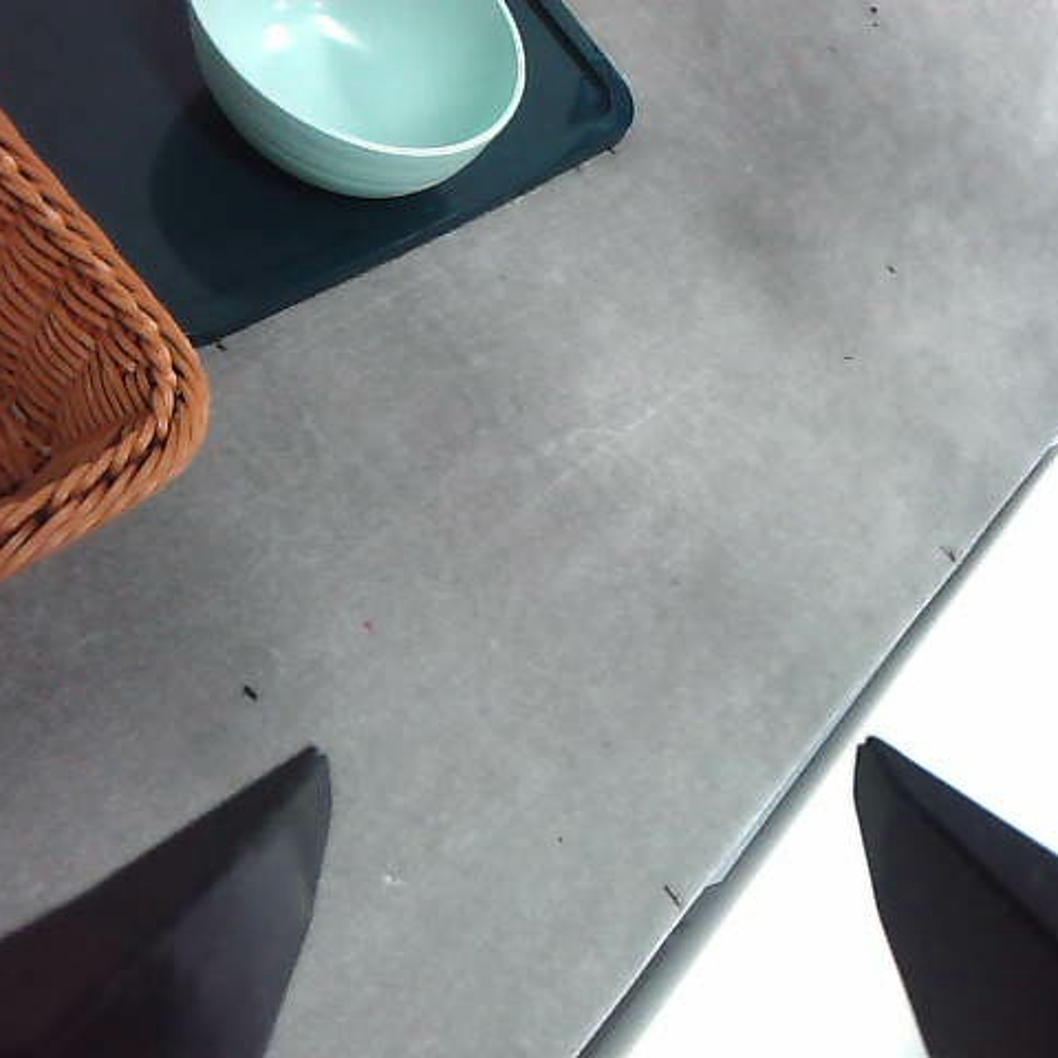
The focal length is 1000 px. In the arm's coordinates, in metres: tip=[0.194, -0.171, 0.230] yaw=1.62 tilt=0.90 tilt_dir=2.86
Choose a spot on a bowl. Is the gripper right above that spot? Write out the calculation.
Bowl: pixel (362, 91)
Going straight down, the gripper lands at: (330, 936)
Offset right in the picture ≈ -0.026 m, ignoring height (the point only appears right of the landing spot because of the viewpoint)
Offset up in the picture ≈ 0.321 m
Picture right, in the arm's axes = (cos(yaw), sin(yaw)) = (cos(1.62), sin(1.62)) = (-0.049, 0.999)
Picture up, in the arm's axes = (-sin(yaw), cos(yaw)) = (-0.999, -0.049)
Move = offset right * picture right + offset up * picture up = -0.026 * (-0.049, 0.999) + 0.321 * (-0.999, -0.049) = (-0.319, -0.042) m
Goal = tip + move = (0.194, -0.171) + (-0.319, -0.042) = (-0.125, -0.213) m
Length of the move = sqrt((-0.319)^2 + (-0.042)^2) = 0.322 m
Lined up (within 0.02 m)? 0.322 >= 0.02, so no
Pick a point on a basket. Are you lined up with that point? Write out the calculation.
Basket: pixel (5, 397)
Going straight down, the gripper lands at: (330, 936)
Offset right in the picture ≈ -0.116 m
Offset up in the picture ≈ 0.145 m
Picture right, in the arm's axes = (cos(yaw), sin(yaw)) = (cos(1.62), sin(1.62)) = (-0.049, 0.999)
Picture up, in the arm's axes = (-sin(yaw), cos(yaw)) = (-0.999, -0.049)
Move = offset right * picture right + offset up * picture up = -0.116 * (-0.049, 0.999) + 0.145 * (-0.999, -0.049) = (-0.139, -0.123) m
Goal = tip + move = (0.194, -0.171) + (-0.139, -0.123) = (0.055, -0.294) m
Length of the move = sqrt((-0.139)^2 + (-0.123)^2) = 0.186 m
Lined up (within 0.02 m)? 0.186 >= 0.02, so no
